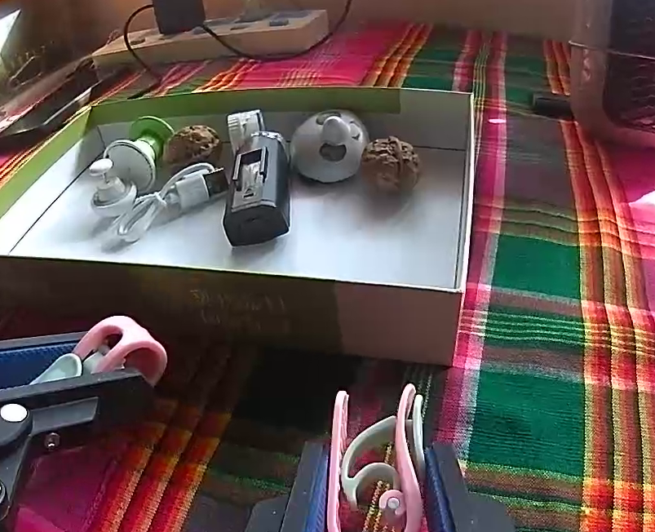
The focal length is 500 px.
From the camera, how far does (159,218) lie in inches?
9.69

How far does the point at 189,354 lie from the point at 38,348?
59 millimetres

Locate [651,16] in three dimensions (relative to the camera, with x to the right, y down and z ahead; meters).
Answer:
(0.172, -0.146, 0.210)

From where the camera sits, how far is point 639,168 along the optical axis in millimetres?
251

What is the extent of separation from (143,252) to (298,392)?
11.3 cm

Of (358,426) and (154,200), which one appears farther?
(154,200)

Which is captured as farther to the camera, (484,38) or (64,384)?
(484,38)

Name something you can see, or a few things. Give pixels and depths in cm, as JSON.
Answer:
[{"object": "pink clip", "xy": [376, 495], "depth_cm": 10.8}]

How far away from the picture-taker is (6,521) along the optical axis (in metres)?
0.077

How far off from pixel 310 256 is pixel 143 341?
3.41 inches

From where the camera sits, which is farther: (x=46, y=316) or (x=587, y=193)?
(x=587, y=193)

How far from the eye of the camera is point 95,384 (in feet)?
0.413

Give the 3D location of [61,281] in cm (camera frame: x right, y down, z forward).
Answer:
(-10.7, 0.3, 18.2)

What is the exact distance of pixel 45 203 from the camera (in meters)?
0.270

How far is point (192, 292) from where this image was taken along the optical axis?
16.6cm

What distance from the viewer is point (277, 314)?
0.535 ft

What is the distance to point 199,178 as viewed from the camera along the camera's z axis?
0.245m

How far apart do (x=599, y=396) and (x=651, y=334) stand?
39 mm
